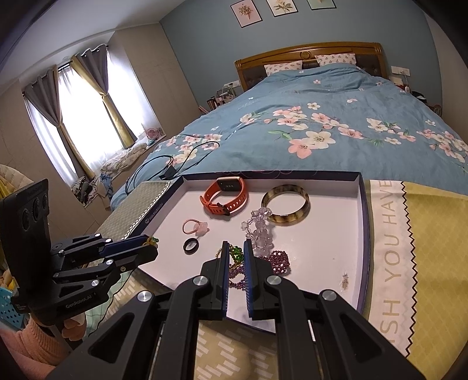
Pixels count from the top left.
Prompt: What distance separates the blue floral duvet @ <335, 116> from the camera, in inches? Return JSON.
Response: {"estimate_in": 22.9}

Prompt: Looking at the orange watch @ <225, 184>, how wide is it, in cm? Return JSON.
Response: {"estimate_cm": 6.7}

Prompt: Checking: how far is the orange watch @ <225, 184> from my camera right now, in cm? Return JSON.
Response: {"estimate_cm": 27.9}

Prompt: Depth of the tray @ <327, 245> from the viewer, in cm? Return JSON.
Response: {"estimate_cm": 16.3}

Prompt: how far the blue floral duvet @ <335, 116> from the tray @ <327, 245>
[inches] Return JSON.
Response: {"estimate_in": 25.6}

